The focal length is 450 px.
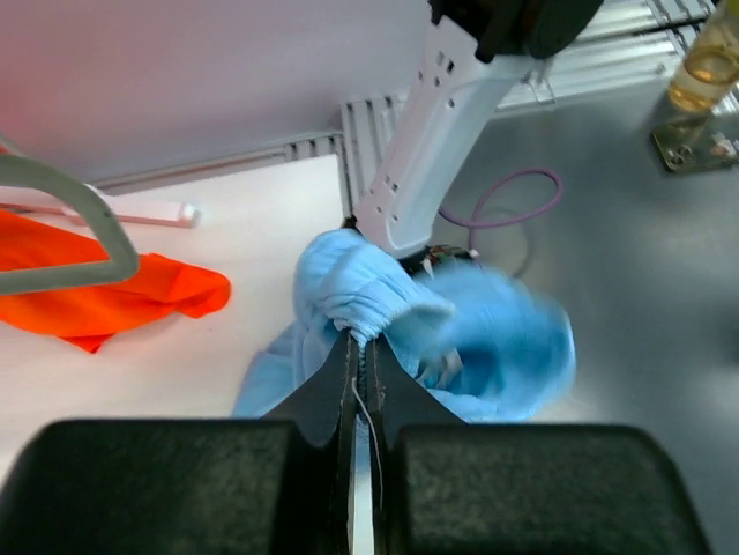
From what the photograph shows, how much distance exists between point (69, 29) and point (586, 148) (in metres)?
0.660

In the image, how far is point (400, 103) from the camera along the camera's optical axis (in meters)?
0.673

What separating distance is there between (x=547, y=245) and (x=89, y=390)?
602 millimetres

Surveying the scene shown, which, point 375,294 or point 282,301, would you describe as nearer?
point 375,294

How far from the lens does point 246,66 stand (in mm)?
597

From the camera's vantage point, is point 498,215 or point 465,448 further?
point 498,215

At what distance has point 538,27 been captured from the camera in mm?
255

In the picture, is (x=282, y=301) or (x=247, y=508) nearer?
(x=247, y=508)

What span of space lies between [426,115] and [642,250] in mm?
373

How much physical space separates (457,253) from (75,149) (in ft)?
1.992

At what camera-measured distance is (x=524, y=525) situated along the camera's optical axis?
0.030m

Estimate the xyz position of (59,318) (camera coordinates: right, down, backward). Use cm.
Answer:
(-35.9, 4.2, -51.2)

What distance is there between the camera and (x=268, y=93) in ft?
2.099

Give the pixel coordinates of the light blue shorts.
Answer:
(486, 347)

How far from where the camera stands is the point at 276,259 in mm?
600

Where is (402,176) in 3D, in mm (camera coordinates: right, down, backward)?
(25, -85, -365)

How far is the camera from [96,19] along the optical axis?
20.16 inches

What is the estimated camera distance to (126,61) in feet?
1.861
